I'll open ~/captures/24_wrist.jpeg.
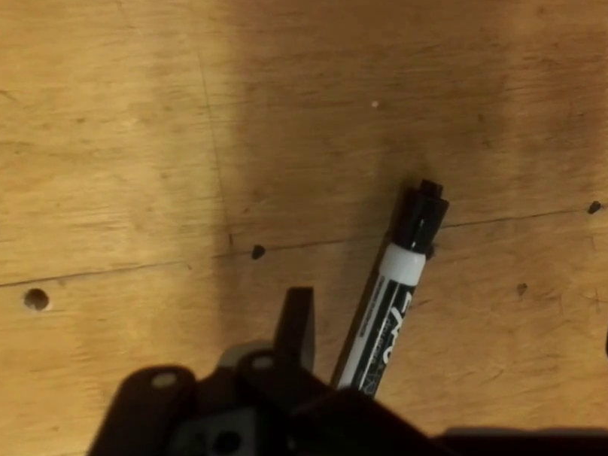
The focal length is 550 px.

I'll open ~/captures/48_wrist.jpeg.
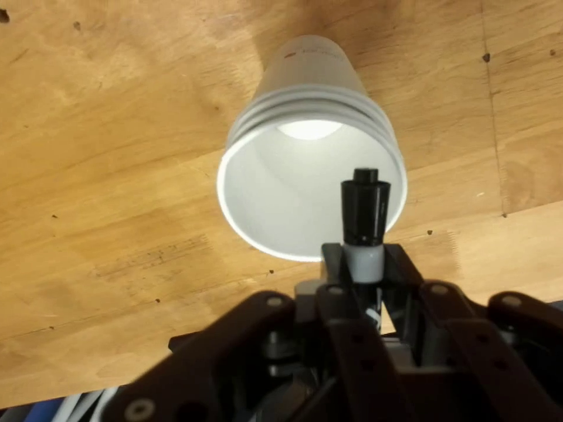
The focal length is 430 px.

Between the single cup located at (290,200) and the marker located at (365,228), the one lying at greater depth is the single cup.
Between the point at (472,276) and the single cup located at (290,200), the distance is 10.8 inches.
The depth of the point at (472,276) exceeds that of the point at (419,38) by 5.9 inches.
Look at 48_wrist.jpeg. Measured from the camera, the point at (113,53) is 11.9 inches away.
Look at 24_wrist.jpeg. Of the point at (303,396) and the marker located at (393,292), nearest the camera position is the point at (303,396).
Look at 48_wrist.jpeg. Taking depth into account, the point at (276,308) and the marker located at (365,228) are 2.0 inches apart.
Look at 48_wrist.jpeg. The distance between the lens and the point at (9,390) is 25.3 inches.
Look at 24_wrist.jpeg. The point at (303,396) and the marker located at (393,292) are 4.9 inches apart.
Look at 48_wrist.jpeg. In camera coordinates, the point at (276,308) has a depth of 4.6 inches.
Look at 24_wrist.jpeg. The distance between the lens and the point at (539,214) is 9.1 inches.
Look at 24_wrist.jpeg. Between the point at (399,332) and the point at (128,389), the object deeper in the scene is the point at (399,332).
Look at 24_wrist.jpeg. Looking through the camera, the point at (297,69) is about 8.5 inches away.
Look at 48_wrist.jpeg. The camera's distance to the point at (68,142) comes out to 13.8 inches.
